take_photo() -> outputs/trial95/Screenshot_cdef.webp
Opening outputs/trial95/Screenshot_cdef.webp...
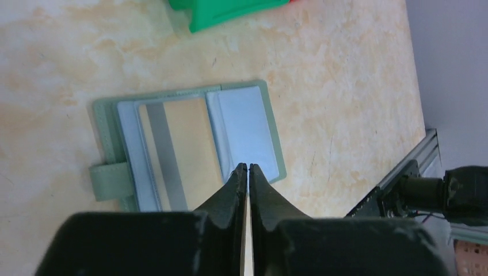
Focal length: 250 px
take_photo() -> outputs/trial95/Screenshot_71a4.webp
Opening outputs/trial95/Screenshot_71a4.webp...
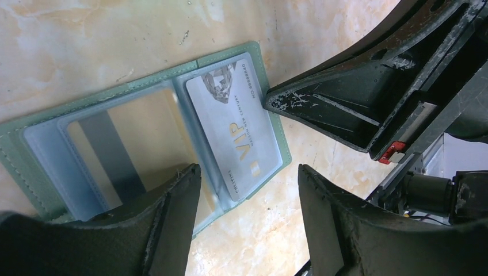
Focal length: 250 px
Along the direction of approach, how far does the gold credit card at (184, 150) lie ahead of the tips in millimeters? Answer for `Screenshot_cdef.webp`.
approximately 31 millimeters
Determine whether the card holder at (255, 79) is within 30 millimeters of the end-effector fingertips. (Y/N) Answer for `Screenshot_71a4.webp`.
N
